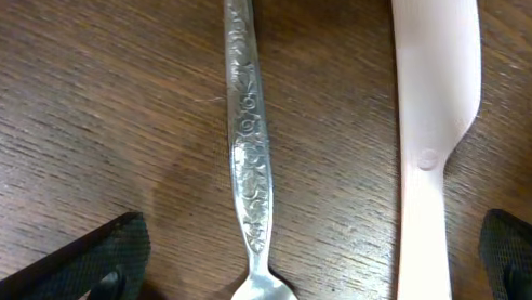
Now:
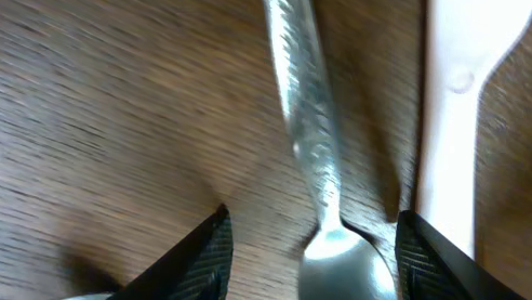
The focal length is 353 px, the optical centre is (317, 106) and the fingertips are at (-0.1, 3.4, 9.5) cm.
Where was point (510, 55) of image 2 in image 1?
[466, 139]
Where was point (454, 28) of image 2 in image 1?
[420, 121]
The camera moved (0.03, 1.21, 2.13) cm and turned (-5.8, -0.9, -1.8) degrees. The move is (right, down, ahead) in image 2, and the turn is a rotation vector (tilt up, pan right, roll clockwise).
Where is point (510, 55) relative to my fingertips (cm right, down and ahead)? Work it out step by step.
Same point in image 1: (466, 139)
Lens distortion: small
With the camera's turn undone = (466, 139) rotated by (5.8, 0.9, 1.8) degrees = (471, 108)
Disparity in y = 108 - 55 = 53 px
Pixels from centre = 108 - 106 = 2 px
Depth = (focal length × move down - pixels from centre × move ahead) / disparity = (353 × 1.21 - 2 × 2.13) / 53 = (427.13 - 4.26) / 53 = 422.87 / 53 = 8.0 cm
Right of the camera = (x - centre x) × depth / focal length = (510 - 317) × 8.0 / 353 = 4.4 cm
Down from the camera = (y - centre y) × depth / focal length = (55 - 106) × 8.0 / 353 = -1.2 cm
Offset = (right, down, depth) - fingertips = (4.4, -1.2, 8.0) - (-0.1, 3.4, 9.5) = (4.5, -4.6, -1.5) cm
Is that point where the fingertips would close? no
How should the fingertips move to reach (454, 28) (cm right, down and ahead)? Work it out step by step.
Same point in image 1: (420, 121)
Lens distortion: small
With the camera's turn undone = (420, 121) rotated by (5.8, 0.9, 1.8) degrees = (426, 89)
Disparity in y = 89 - 28 = 61 px
Pixels from centre = 89 - 106 = -17 px
Depth = (focal length × move down - pixels from centre × move ahead) / disparity = (353 × 1.21 - (-17) × 2.13) / 61 = (427.13 - (-36.21)) / 61 = 463.34 / 61 = 7.6 cm
Right of the camera = (x - centre x) × depth / focal length = (454 - 317) × 7.6 / 353 = 2.9 cm
Down from the camera = (y - centre y) × depth / focal length = (28 - 106) × 7.6 / 353 = -1.7 cm
Offset = (right, down, depth) - fingertips = (2.9, -1.7, 7.6) - (-0.1, 3.4, 9.5) = (3.0, -5.1, -1.9) cm
Is that point where the fingertips would close? no
